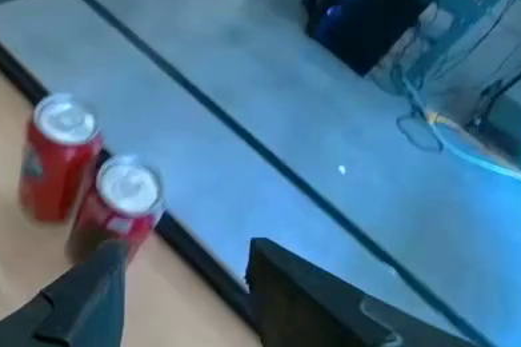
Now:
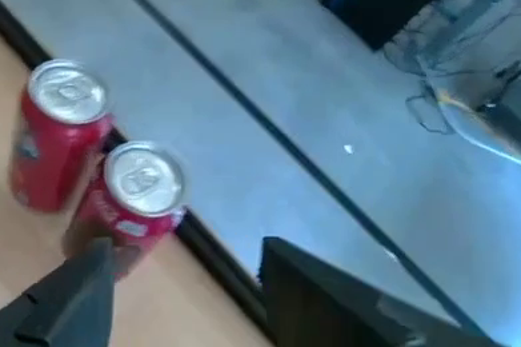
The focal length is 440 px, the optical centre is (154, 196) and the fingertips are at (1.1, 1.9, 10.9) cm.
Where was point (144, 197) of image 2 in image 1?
[129, 199]
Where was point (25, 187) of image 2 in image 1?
[33, 201]
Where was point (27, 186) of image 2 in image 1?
[34, 200]
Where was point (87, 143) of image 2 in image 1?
[82, 160]
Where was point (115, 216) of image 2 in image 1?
[106, 217]
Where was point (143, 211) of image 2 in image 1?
[128, 211]
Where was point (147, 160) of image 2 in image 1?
[131, 170]
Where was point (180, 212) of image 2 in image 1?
[159, 212]
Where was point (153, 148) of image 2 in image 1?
[137, 161]
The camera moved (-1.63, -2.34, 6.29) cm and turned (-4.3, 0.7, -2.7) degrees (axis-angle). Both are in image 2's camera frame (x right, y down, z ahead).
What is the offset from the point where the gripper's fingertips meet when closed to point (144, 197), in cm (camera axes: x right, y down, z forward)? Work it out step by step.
Same point in image 1: (129, 199)
Lens distortion: small
With the camera's turn undone = (129, 199) rotated by (4.3, -0.7, 2.7) degrees = (124, 165)
Parallax in y = 165 - 197 = -32 px
Pixels from centre = 165 - 196 = -31 px
Depth = (focal length * move down - pixels from centre * move ahead) / parallax = (440 * (-2.34) - (-31) * 6.29) / (-32) = (-1029.6 - (-194.99)) / (-32) = -834.61 / (-32) = 26.1 cm
Right of the camera = (x - centre x) * depth / focal length = (144 - 154) * 26.1 / 440 = -0.6 cm
Down from the camera = (y - centre y) * depth / focal length = (197 - 196) * 26.1 / 440 = 0.1 cm
From the fingertips = (right, down, depth) - fingertips = (-0.6, 0.1, 26.1) - (1.1, 1.9, 10.9) = (-1.7, -1.8, 15.2) cm
Between the fingers? no
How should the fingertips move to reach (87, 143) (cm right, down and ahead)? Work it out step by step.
Same point in image 1: (82, 160)
Lens distortion: small
With the camera's turn undone = (82, 160) rotated by (4.3, -0.7, 2.7) degrees = (78, 123)
Parallax in y = 123 - 143 = -20 px
Pixels from centre = 123 - 196 = -73 px
Depth = (focal length * move down - pixels from centre * move ahead) / parallax = (440 * (-2.34) - (-73) * 6.29) / (-20) = (-1029.6 - (-459.17)) / (-20) = -570.43 / (-20) = 28.5 cm
Right of the camera = (x - centre x) * depth / focal length = (87 - 154) * 28.5 / 440 = -4.3 cm
Down from the camera = (y - centre y) * depth / focal length = (143 - 196) * 28.5 / 440 = -3.4 cm
From the fingertips = (right, down, depth) - fingertips = (-4.3, -3.4, 28.5) - (1.1, 1.9, 10.9) = (-5.4, -5.3, 17.6) cm
Between the fingers? no
